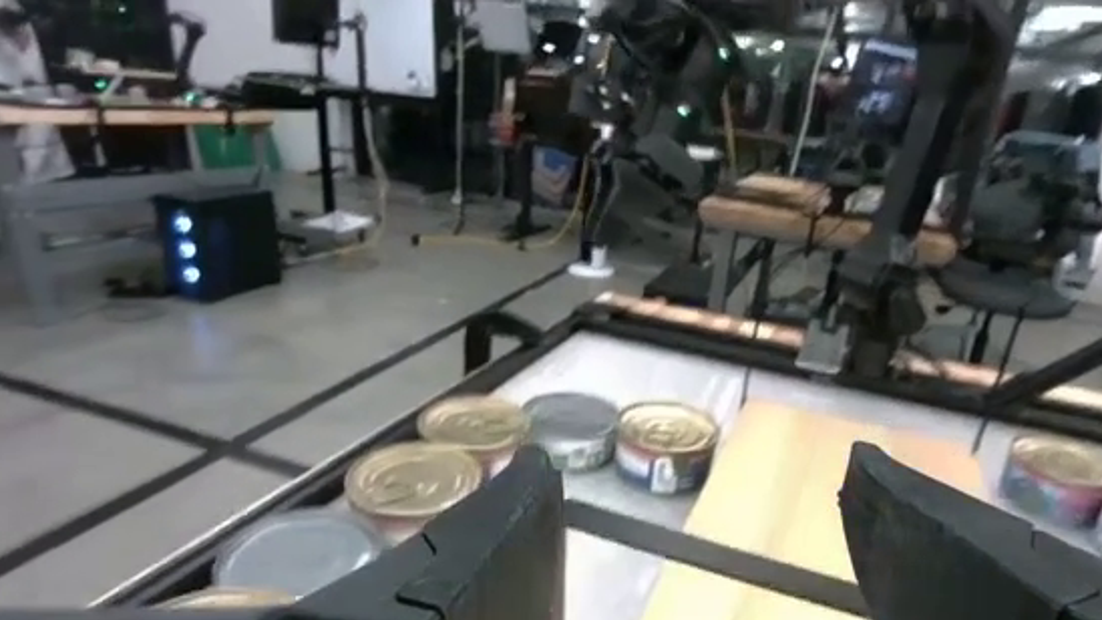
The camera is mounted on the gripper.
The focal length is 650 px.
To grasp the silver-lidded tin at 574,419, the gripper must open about three inches.
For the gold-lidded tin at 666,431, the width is three inches.
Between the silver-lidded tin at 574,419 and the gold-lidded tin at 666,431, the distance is three inches.
